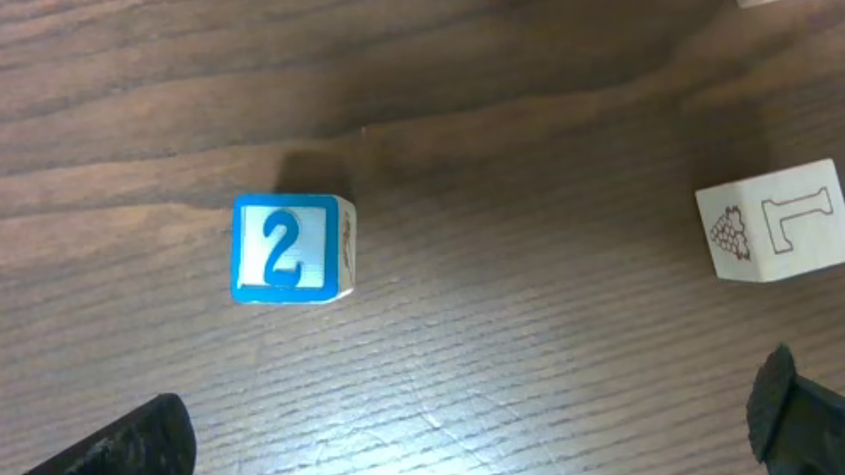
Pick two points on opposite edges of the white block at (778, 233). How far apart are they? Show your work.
Physical size ~ 3.0 cm
Edges: (765, 176), (789, 276)
Size in the image = sqrt((789 - 765)**2 + (276 - 176)**2) = 103 px
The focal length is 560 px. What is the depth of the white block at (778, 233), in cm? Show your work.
Depth = focal length * physical size / size in the image = 560 * 3.0 / 103 = 16.3 cm
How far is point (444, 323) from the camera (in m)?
0.185
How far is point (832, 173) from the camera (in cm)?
16.1
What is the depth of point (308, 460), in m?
0.181
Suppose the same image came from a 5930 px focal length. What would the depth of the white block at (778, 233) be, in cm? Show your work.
Depth = focal length * physical size / size in the image = 5930 * 3.0 / 103 = 172.7 cm
